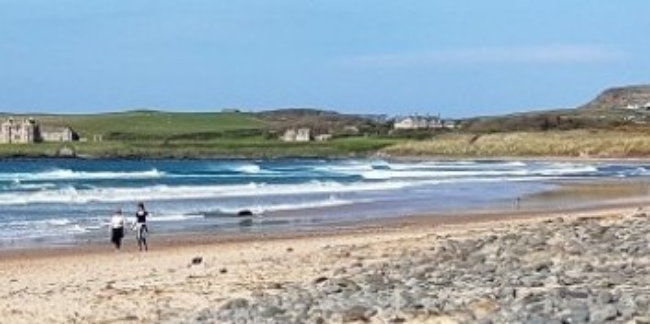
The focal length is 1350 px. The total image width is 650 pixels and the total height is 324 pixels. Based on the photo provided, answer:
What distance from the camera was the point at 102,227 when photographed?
36452 mm

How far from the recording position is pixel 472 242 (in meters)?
21.2

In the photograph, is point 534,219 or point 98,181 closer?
point 534,219

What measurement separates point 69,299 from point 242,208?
94.1 feet

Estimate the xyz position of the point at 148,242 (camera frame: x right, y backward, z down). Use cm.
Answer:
(-396, -3013, 180)

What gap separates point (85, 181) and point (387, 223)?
44036 mm

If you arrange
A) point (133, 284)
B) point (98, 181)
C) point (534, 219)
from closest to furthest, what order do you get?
point (133, 284)
point (534, 219)
point (98, 181)

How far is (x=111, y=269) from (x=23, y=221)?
1803 centimetres

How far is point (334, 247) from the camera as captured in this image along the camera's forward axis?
24420 millimetres

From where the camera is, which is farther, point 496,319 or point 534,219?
point 534,219

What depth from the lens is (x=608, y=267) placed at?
1388cm

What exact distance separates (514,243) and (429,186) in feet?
141

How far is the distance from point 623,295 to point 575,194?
1587 inches

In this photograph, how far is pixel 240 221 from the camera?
37723mm

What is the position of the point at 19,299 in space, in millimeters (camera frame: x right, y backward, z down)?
(-3770, -16453, 1703)

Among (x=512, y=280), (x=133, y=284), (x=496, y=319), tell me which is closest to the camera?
(x=496, y=319)

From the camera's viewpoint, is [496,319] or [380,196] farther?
[380,196]

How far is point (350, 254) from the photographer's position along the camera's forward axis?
2160cm

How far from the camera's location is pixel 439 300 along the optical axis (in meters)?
12.0

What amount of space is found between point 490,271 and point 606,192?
3725 centimetres

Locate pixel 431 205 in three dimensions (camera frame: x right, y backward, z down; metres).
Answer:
(3.49, -45.41, 1.43)

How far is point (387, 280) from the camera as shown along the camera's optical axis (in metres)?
15.0

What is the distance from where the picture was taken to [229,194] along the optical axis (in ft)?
189
